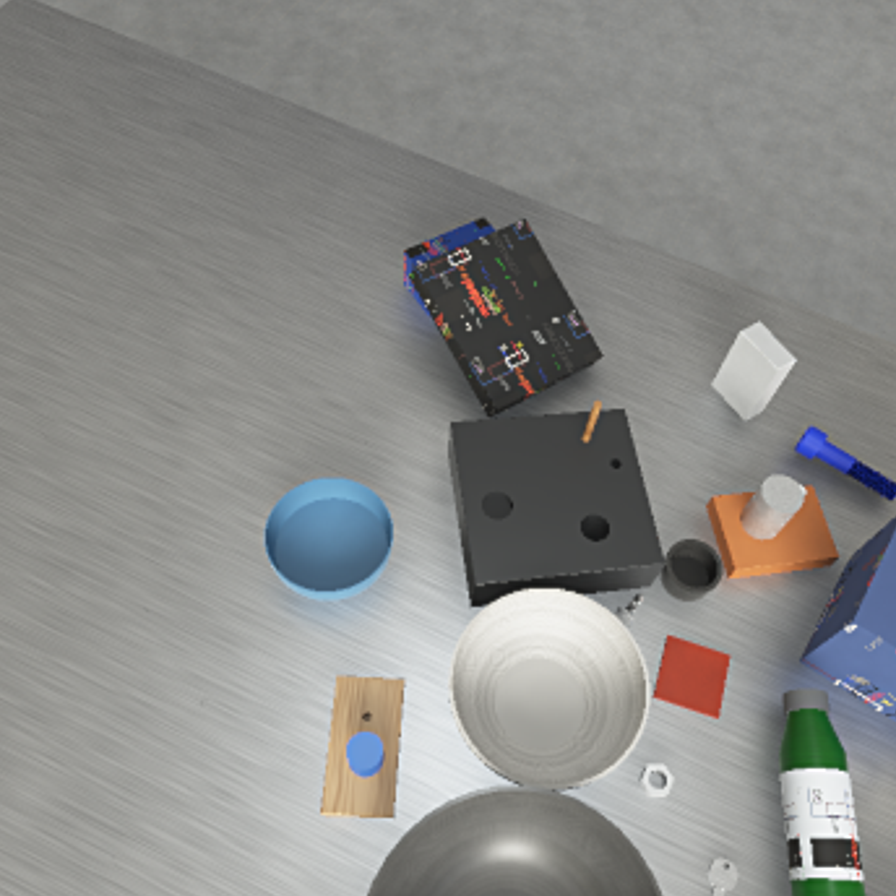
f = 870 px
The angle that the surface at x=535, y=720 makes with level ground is 0 degrees.
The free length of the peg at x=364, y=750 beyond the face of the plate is 1.0 in.
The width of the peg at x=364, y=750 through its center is 0.9 in.
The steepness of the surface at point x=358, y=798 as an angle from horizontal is 0 degrees.
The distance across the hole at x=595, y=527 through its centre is 0.8 in.
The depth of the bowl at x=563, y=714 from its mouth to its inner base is 1.9 in.
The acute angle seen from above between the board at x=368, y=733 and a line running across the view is 87 degrees.
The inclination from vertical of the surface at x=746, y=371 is 0 degrees.
